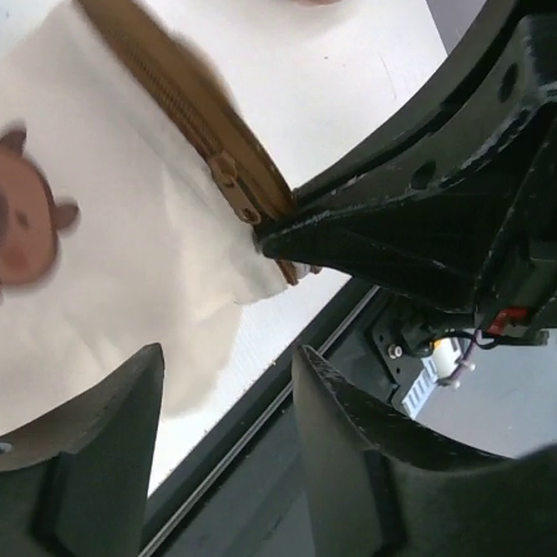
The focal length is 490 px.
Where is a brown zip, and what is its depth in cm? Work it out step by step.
Pixel: (171, 73)
Edge pixels: (165, 113), (214, 76)
Size in the image = sqrt((214 - 165)^2 + (113 - 76)^2) = 61 px
True size ≈ 2.0 cm
Distance from the camera = focal length * true size / size in the image = 490 * 2.0 / 61 = 16.1 cm
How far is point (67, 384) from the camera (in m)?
0.25
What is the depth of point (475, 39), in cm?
13.2
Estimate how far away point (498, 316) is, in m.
0.15
